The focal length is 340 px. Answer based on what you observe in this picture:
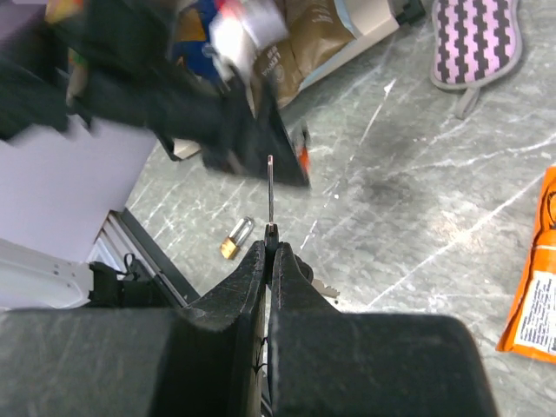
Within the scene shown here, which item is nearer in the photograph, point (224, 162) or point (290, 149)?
point (224, 162)

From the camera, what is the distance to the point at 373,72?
0.479m

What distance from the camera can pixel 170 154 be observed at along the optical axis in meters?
0.697

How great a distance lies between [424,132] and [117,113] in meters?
0.335

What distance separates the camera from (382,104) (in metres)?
0.458

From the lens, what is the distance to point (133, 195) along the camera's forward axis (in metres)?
0.806

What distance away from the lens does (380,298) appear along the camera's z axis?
393 mm

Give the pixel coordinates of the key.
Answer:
[270,186]

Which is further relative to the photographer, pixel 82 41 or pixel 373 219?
pixel 373 219

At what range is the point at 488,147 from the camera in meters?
0.365

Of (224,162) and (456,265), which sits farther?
(456,265)

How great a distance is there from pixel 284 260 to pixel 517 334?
0.272m

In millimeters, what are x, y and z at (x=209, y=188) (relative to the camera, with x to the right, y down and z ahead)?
(-139, -35, 636)

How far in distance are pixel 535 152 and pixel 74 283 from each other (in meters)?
0.609

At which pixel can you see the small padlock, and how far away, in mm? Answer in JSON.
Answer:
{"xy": [235, 239], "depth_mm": 559}

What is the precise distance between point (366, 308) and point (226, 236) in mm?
270

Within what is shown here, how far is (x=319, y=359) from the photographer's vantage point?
31mm

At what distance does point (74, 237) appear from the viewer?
0.812 m

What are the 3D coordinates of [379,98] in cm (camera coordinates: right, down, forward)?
(12.9, -14.7, 46.3)
